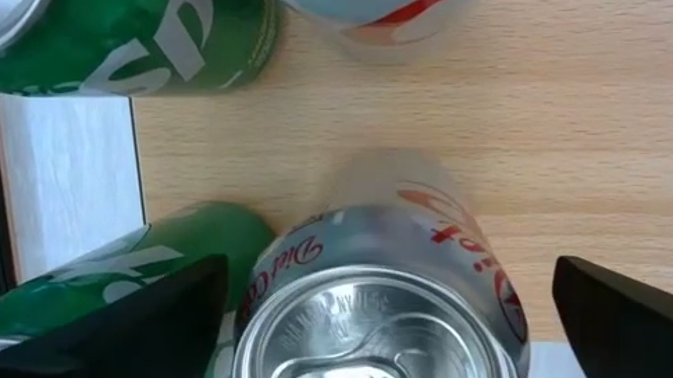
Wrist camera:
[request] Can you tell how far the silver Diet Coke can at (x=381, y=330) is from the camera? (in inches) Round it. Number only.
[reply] 3
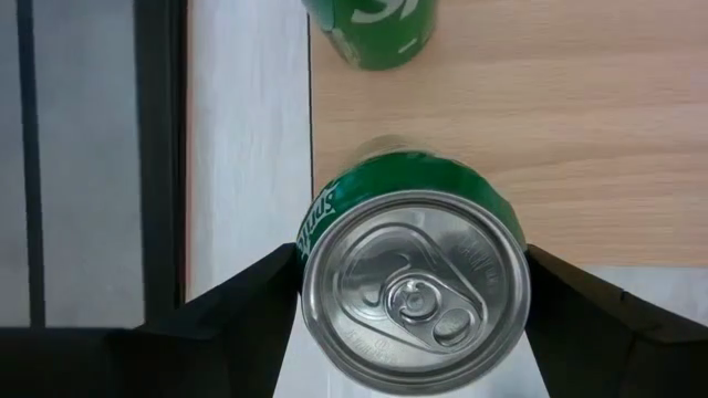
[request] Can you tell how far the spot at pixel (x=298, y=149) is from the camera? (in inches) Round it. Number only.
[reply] 11
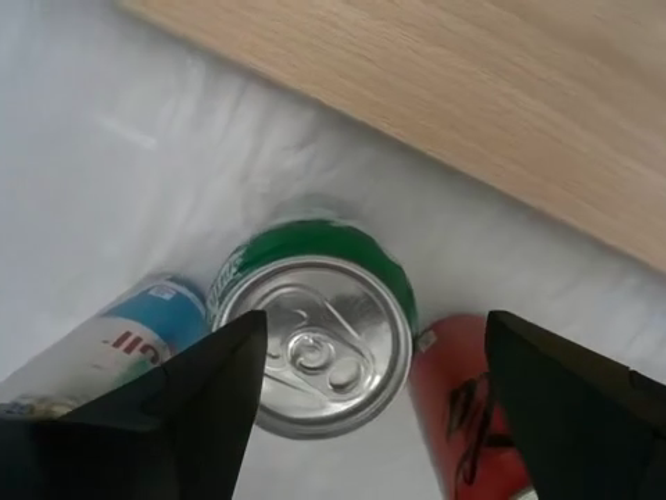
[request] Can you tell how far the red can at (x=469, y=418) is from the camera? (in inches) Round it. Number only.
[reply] 7
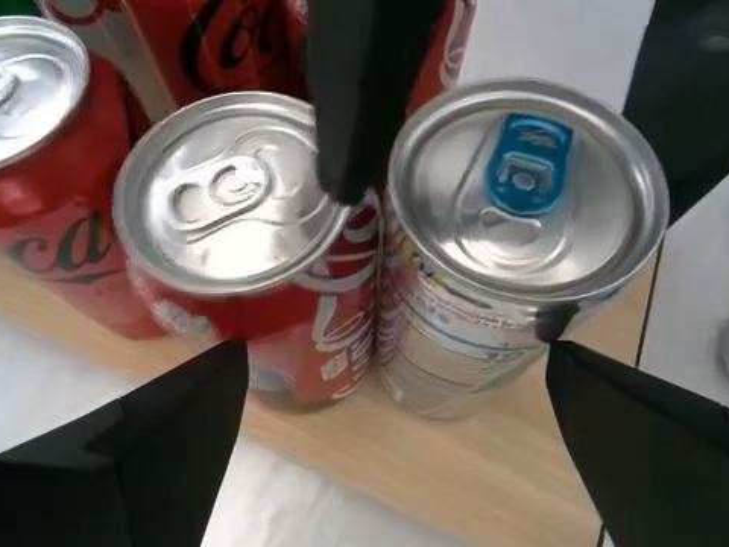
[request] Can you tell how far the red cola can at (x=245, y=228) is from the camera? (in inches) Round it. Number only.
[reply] 4
